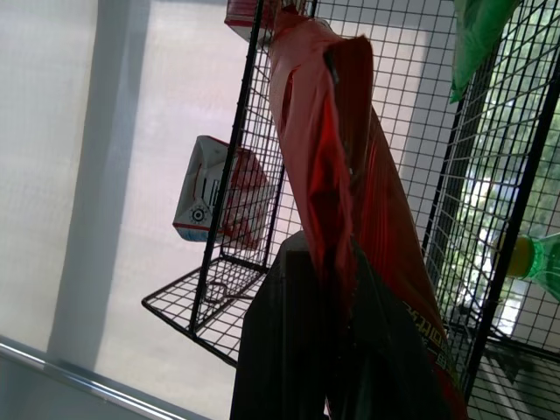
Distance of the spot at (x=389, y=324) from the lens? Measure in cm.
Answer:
6 cm
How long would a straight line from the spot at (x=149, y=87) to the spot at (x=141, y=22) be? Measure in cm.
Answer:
13 cm
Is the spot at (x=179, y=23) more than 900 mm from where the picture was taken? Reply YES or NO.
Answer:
NO
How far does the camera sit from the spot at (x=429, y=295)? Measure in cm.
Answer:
10 cm
